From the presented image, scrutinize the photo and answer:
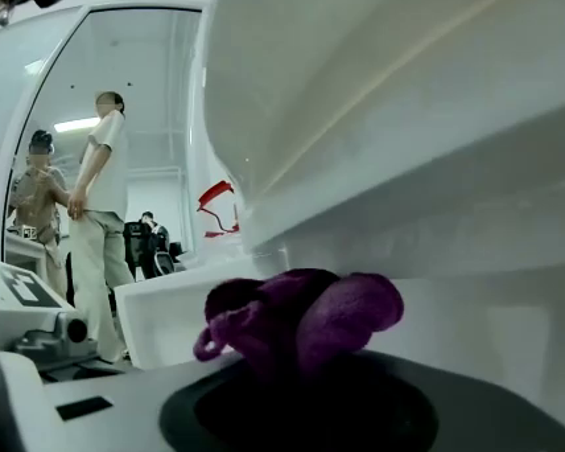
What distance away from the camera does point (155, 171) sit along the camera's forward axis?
378.4 cm

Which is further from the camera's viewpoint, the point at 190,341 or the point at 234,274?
the point at 190,341

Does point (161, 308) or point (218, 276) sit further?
point (161, 308)

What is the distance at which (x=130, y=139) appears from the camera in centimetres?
305.6

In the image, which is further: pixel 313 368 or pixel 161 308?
pixel 161 308

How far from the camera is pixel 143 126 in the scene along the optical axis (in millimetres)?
2979

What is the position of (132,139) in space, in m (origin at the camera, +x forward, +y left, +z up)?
(3.087, 2.716, 1.572)

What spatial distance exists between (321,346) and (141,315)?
0.987ft

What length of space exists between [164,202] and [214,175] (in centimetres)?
370.6

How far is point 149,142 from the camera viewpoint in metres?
3.270

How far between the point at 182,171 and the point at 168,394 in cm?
466.8

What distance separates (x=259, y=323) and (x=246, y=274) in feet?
0.290

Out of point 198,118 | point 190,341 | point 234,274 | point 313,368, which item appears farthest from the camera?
point 198,118

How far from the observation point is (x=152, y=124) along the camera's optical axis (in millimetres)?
3028

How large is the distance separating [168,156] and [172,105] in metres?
1.092

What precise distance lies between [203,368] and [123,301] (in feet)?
0.941

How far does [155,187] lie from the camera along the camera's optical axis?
149.49 inches

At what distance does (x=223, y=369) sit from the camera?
0.226ft

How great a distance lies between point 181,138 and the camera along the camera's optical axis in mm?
3414

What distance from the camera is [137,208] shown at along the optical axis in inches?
141.31

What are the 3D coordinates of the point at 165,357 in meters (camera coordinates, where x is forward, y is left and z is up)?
(0.247, 0.182, -0.193)

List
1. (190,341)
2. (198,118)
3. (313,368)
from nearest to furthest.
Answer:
1. (313,368)
2. (190,341)
3. (198,118)

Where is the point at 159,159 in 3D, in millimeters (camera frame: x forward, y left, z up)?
(3632, 2460, 1335)
